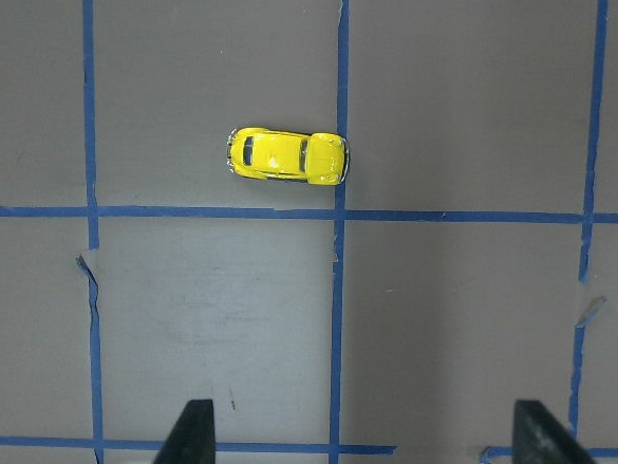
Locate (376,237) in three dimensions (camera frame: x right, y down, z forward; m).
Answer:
(0.066, 0.005, 0.476)

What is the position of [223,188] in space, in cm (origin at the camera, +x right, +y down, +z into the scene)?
(-8.3, -4.2, 47.7)

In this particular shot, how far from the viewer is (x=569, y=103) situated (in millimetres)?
458

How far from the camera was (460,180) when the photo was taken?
1.535ft

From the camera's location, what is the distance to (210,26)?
1.515 feet

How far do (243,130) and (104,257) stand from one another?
0.611ft

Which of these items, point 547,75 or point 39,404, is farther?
point 39,404

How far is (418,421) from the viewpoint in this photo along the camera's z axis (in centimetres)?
49.1

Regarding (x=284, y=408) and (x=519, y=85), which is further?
(x=284, y=408)

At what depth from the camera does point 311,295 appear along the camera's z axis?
0.48 m

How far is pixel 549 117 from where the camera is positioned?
18.09 inches

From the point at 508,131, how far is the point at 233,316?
320 mm

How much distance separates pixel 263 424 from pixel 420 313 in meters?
0.19

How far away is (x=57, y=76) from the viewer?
470mm

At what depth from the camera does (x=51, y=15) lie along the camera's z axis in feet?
1.52

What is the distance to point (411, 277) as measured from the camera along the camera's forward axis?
0.48 metres

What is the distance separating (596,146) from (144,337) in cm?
47.7

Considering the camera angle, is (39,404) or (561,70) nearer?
(561,70)

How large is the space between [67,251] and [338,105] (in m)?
0.30

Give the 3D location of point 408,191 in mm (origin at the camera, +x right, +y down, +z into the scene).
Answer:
(96, -39, 471)

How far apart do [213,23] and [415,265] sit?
0.30 meters
